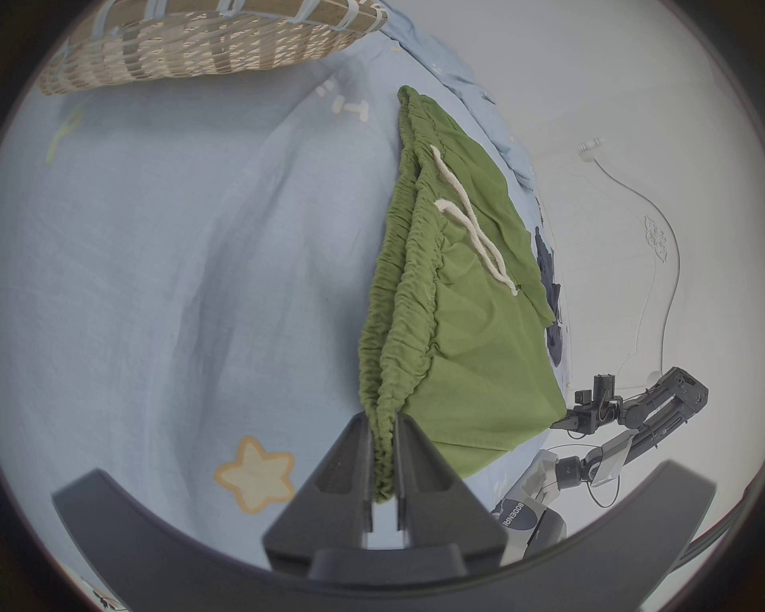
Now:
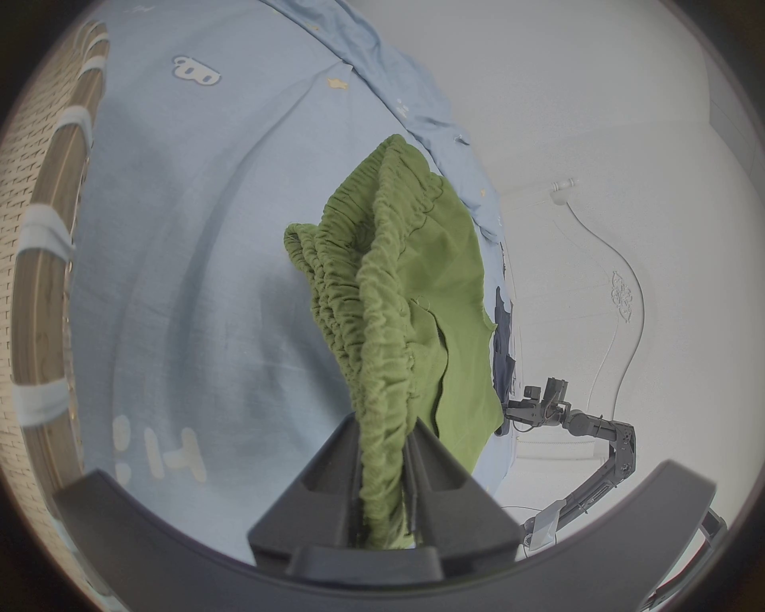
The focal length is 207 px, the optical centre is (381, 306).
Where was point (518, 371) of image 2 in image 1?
[563, 316]
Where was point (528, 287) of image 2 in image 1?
[566, 236]
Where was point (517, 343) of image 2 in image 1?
[561, 289]
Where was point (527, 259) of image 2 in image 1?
[563, 212]
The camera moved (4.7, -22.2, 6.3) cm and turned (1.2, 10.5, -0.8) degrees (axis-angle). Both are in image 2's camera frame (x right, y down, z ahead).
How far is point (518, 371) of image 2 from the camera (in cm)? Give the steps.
In image 1: (563, 316)
Lens distortion: too large to triangulate
Depth ≈ 81.9 cm
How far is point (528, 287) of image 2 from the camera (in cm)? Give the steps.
In image 1: (566, 236)
Lens distortion: too large to triangulate
Depth ≈ 88.4 cm
